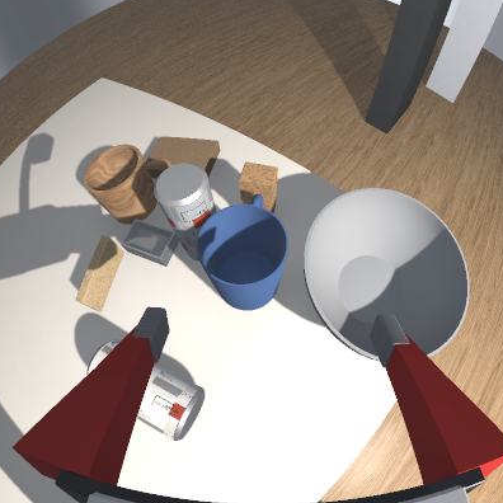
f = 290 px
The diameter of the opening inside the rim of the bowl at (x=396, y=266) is 19.2 centimeters.
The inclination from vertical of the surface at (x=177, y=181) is 90°.
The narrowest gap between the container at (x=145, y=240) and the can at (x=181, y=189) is 0.9 centimeters.
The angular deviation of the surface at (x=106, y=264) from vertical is 1°.
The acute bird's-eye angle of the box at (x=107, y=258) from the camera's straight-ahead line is 19°.
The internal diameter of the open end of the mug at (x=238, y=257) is 8.1 centimeters.
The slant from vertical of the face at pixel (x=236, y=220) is 1°.
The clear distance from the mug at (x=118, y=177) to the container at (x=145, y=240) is 0.9 centimeters.
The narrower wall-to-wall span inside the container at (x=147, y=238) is 3.7 centimeters.
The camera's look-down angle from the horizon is 65°.
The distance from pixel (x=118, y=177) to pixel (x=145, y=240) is 11.4 centimeters.
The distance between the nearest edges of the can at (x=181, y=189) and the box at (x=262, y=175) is 3.7 centimeters.
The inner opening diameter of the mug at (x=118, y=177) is 7.6 centimeters.
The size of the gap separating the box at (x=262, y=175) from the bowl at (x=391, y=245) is 5.9 centimeters.
